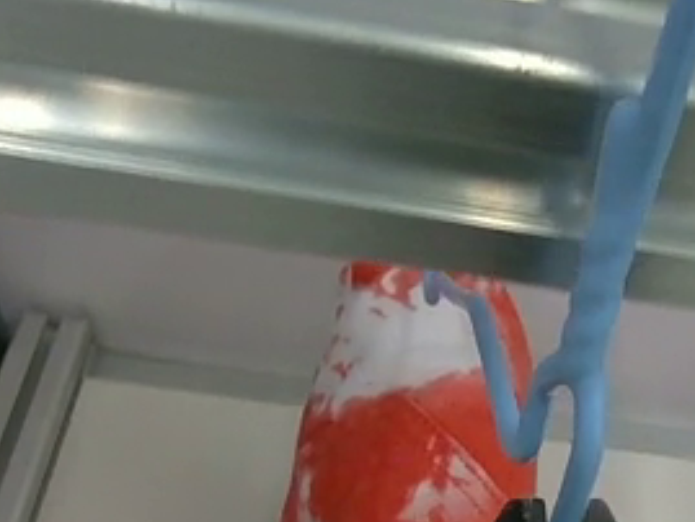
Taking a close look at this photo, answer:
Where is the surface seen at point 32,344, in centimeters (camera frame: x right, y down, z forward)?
(-18.4, 5.2, 64.4)

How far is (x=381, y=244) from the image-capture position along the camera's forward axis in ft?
0.35

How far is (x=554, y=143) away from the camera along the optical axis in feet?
0.33

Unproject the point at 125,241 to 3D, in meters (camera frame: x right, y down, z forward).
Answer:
(-0.120, -0.009, 0.601)

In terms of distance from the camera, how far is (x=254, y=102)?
0.10m

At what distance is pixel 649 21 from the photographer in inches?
3.88

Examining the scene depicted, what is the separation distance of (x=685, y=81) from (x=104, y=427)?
0.58 metres

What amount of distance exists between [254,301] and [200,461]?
0.10 metres

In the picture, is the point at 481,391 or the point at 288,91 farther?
the point at 481,391

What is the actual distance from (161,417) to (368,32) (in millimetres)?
569

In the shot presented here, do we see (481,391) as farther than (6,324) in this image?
No

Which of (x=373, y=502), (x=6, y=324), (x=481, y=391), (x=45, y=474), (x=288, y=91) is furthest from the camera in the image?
(x=6, y=324)

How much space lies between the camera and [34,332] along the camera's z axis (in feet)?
2.13

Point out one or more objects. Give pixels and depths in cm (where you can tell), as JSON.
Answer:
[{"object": "blue hanger wire", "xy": [647, 109]}, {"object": "rail", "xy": [176, 86], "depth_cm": 10.2}, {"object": "trousers", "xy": [388, 474], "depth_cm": 26.9}]

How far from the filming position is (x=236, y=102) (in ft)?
0.34

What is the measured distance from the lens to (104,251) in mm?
609

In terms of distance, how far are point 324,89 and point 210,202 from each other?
1.7 centimetres

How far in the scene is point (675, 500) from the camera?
0.62 metres
